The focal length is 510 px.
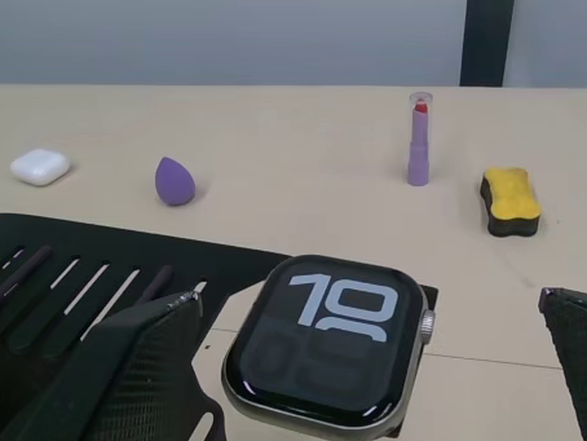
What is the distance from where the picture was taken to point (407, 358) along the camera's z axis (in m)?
0.095

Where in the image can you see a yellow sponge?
(511, 198)

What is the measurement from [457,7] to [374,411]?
70.8 cm

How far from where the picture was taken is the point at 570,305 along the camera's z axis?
0.090 metres

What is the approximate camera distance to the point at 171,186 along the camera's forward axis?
46.2cm

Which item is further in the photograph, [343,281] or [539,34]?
[539,34]

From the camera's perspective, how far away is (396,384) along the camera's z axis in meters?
0.091

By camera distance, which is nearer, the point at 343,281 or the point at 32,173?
the point at 343,281

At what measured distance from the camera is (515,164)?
0.466 meters

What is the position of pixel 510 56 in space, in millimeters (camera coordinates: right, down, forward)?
(307, -233, 718)

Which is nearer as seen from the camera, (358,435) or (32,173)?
(358,435)

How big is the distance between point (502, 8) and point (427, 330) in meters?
0.697

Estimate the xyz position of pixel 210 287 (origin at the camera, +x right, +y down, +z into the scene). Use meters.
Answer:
(-0.021, 0.017, 0.130)

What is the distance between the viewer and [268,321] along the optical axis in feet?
0.347

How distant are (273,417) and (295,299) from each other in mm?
27

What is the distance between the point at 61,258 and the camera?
0.484ft

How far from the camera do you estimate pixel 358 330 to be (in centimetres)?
10.2

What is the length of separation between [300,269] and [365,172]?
377 millimetres
